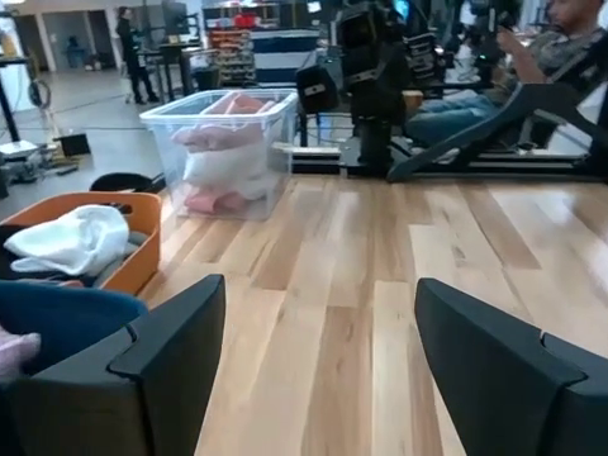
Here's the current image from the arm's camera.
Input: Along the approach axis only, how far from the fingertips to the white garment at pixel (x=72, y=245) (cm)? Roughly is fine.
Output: 25 cm
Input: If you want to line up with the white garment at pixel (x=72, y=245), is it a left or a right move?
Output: left
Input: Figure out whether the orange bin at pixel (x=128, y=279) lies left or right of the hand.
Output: left
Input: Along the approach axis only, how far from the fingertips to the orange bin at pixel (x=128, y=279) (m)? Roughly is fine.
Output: 0.26 m
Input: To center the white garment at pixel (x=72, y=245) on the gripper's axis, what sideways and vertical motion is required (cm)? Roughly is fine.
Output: 21 cm left and 8 cm down
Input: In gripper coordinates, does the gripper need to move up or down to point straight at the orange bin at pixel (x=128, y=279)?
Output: down
